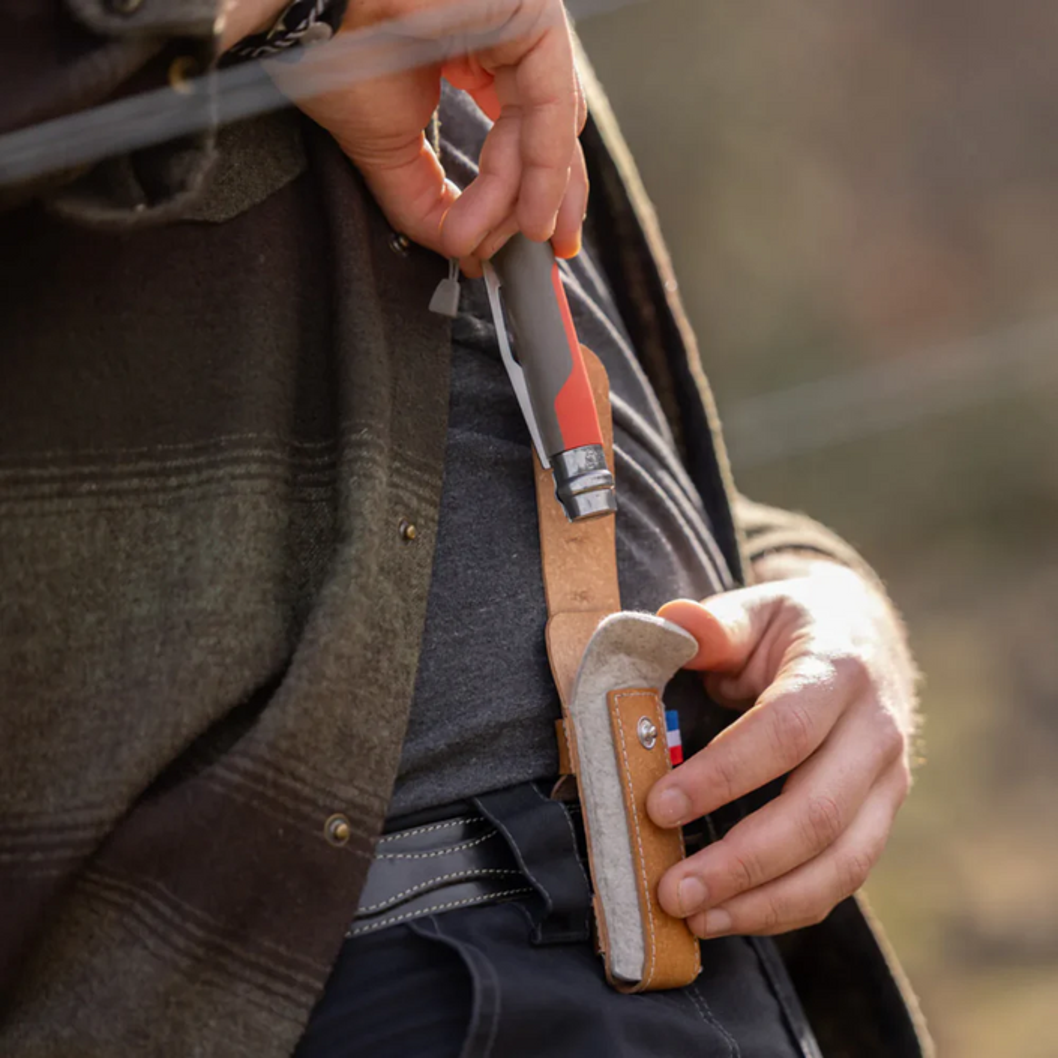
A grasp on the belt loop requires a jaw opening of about 1.9 cm.
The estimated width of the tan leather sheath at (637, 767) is 3.4 cm.
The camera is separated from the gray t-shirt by 61.3 cm.
